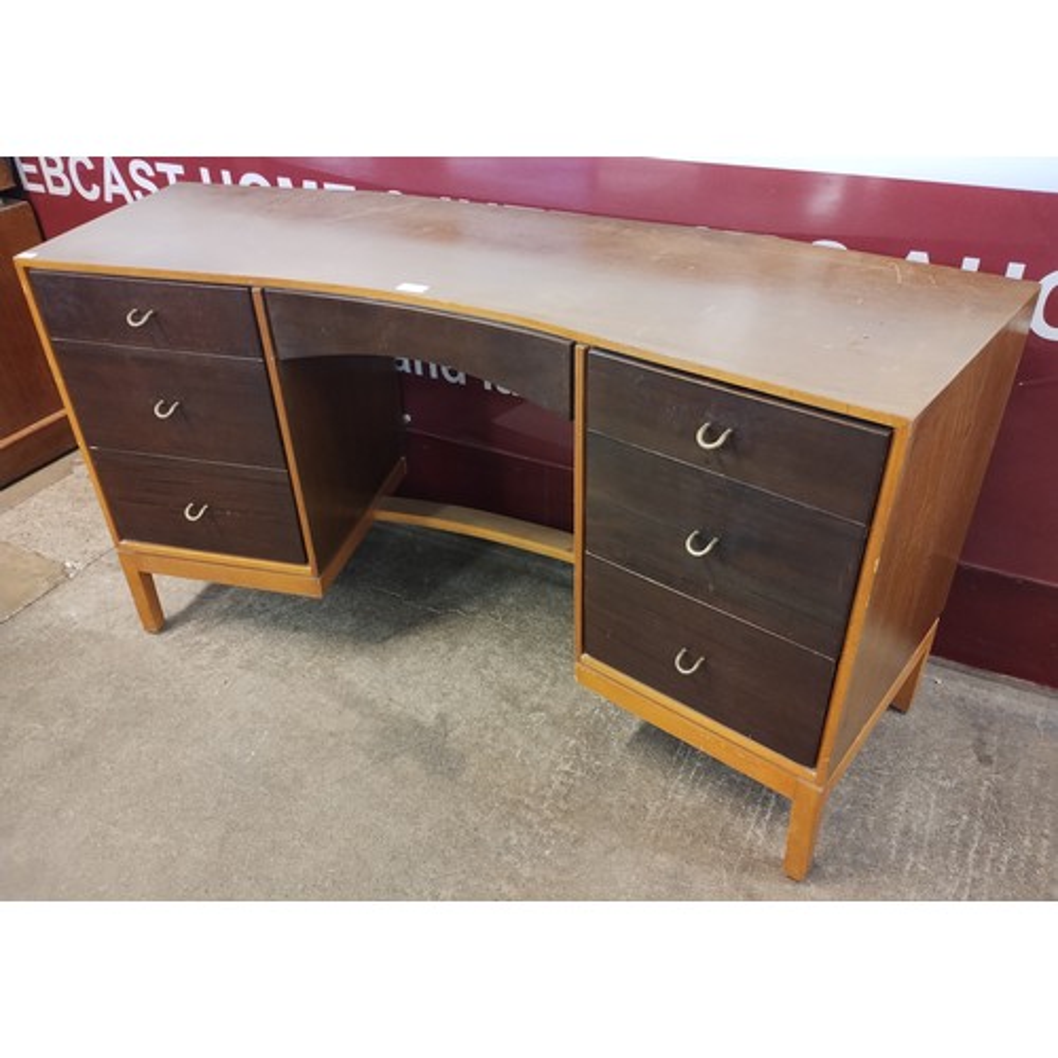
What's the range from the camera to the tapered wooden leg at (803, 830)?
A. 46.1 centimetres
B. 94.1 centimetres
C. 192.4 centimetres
C. 192.4 centimetres
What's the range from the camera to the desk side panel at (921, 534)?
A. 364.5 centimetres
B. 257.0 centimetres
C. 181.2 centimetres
C. 181.2 centimetres
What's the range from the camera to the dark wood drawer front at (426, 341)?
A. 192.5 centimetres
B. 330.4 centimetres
A. 192.5 centimetres
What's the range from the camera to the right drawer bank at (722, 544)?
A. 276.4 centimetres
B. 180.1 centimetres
B. 180.1 centimetres
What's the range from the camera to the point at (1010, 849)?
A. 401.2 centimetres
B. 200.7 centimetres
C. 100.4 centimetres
B. 200.7 centimetres
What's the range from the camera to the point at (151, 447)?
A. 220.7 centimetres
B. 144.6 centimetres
A. 220.7 centimetres
